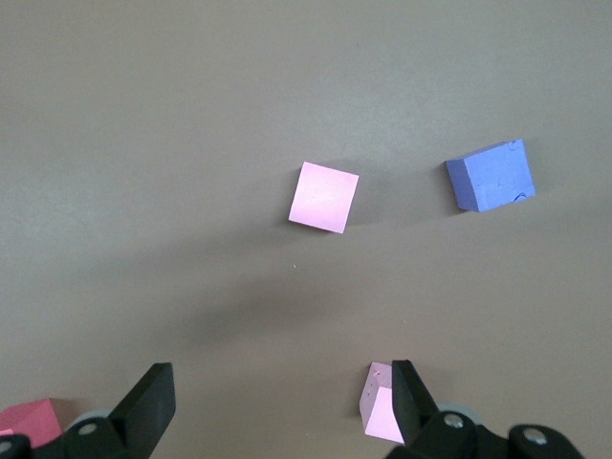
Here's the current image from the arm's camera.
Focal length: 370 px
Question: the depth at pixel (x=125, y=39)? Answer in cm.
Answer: 42

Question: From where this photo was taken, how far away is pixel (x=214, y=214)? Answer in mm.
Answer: 447

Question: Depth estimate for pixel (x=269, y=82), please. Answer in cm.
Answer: 42

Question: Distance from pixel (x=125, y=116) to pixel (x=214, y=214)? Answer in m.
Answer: 0.16

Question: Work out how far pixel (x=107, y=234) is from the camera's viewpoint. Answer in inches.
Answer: 18

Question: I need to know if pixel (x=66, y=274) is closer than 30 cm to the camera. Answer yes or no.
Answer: no

